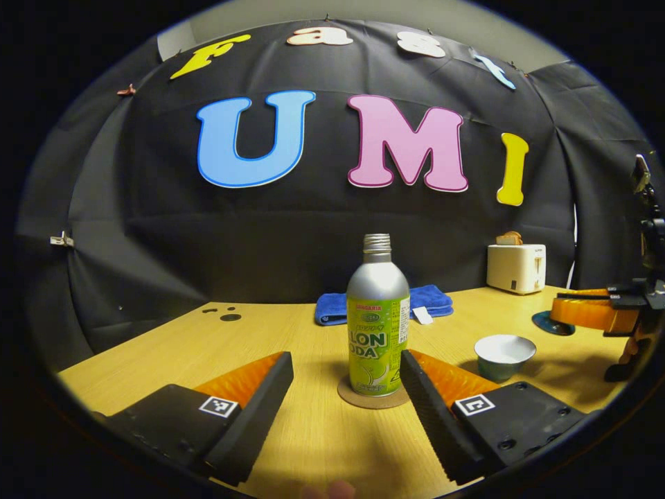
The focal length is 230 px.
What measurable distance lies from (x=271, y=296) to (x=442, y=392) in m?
0.512

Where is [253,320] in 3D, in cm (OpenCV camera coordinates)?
(-17.1, 17.2, 43.3)

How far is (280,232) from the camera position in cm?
49.9

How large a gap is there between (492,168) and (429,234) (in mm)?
345

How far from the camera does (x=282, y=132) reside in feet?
1.448

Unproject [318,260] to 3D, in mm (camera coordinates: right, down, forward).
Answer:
(-32, 31, 525)

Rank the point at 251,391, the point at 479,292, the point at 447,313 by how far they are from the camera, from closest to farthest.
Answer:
the point at 251,391, the point at 447,313, the point at 479,292

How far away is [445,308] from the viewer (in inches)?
17.31

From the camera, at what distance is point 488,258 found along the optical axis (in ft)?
1.922

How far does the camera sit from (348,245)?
20.53 inches

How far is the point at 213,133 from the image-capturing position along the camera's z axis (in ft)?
1.384

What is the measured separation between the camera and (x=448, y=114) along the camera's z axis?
0.465 meters

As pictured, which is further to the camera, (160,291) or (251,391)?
(160,291)

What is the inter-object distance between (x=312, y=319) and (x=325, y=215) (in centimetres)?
26.4

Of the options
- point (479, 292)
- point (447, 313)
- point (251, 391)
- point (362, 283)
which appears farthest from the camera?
point (479, 292)

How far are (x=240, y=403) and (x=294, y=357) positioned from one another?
23.8 centimetres

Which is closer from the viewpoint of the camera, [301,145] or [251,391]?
[251,391]

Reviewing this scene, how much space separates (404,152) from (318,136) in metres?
0.213

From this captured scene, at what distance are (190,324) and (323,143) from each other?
1.811 feet

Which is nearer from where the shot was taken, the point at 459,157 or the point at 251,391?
the point at 251,391

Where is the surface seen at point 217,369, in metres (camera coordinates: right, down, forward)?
(-0.162, 0.186, 0.233)

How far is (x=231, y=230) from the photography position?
0.486 m

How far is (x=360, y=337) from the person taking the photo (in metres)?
0.187
